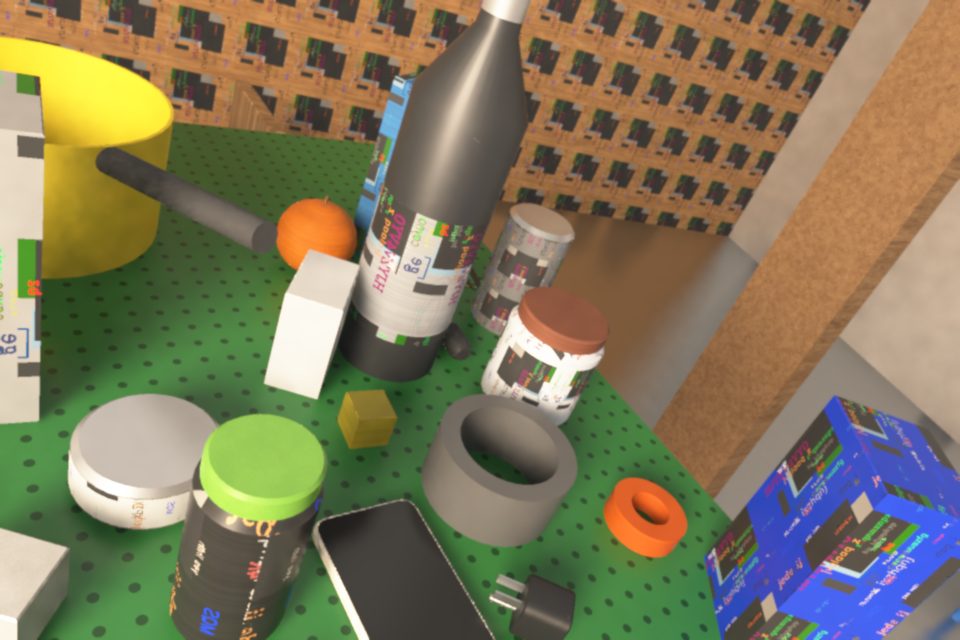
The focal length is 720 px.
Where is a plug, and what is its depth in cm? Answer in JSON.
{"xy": [537, 608], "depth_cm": 43.1}
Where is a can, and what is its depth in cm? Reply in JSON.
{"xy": [521, 262], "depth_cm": 67.0}
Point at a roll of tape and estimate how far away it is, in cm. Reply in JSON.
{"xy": [638, 529], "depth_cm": 53.3}
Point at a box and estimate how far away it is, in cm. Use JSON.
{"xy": [311, 323], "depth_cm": 51.7}
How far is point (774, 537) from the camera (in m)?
0.48
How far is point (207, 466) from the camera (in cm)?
32.0
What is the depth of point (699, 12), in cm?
307.2
